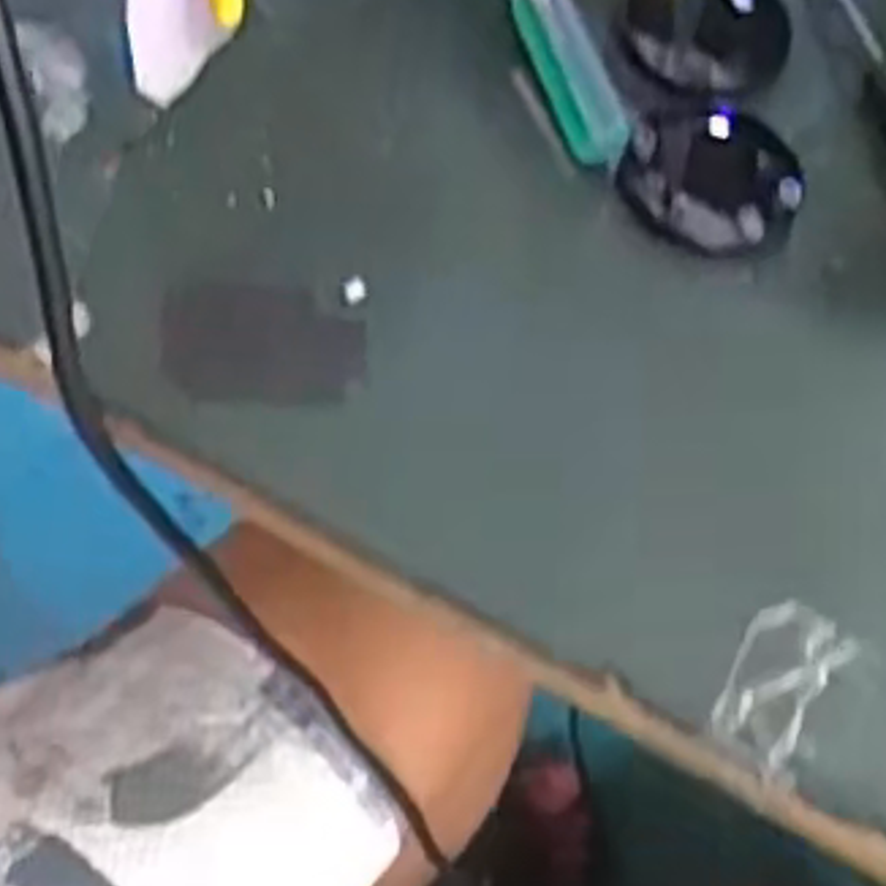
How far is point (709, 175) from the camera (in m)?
0.319
